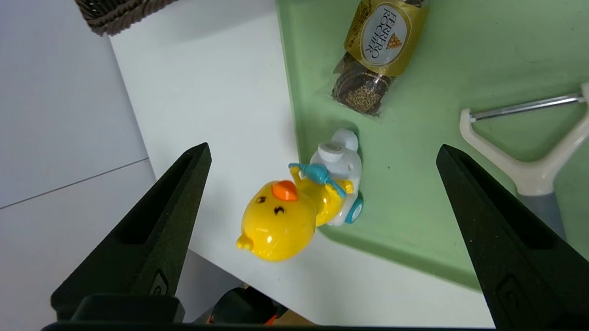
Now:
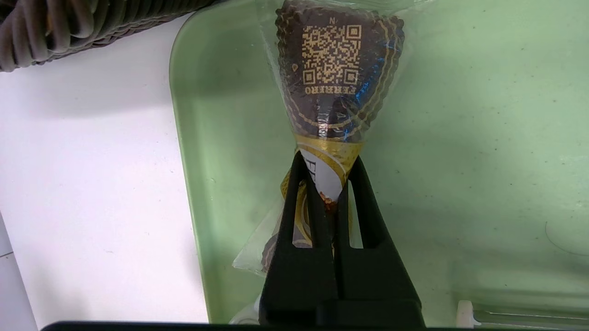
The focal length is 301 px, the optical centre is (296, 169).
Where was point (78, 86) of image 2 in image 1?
[204, 15]
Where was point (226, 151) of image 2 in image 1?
[313, 42]
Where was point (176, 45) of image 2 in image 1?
out of view
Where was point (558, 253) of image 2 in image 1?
[523, 67]
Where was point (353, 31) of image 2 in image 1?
out of view
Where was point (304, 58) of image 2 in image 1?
out of view
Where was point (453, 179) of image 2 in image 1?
[461, 31]
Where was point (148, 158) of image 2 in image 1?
[256, 59]
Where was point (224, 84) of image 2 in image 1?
out of view
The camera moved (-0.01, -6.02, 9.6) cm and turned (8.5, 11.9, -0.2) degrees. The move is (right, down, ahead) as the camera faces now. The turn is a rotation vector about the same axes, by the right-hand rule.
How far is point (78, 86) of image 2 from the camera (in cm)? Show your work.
In image 1: (204, 15)
Lens distortion: small
Corrected for the turn = (204, 15) rotated by (-8.5, -11.9, 0.2) degrees = (139, 57)
Parallax in x = 139 - 78 = 61 px
Pixels from centre = 139 - 296 = -157 px
Depth = (focal length · move right - pixels from centre · move ahead) / parallax = (301 · (-0.01) - (-157) · 9.6) / 61 = (-3.01 - (-1507.2)) / 61 = 1504.19 / 61 = 24.7 cm
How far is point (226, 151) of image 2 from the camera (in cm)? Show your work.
In image 1: (313, 42)
Lens distortion: small
Corrected for the turn = (313, 42) rotated by (-8.5, -11.9, 0.2) degrees = (251, 91)
Parallax in y = 91 - 151 = -60 px
Pixels from centre = 91 - 169 = -78 px
Depth = (focal length · move down - pixels from centre · move ahead) / parallax = (301 · (-6.02) - (-78) · 9.6) / (-60) = (-1812.02 - (-748.8)) / (-60) = -1063.22 / (-60) = 17.7 cm
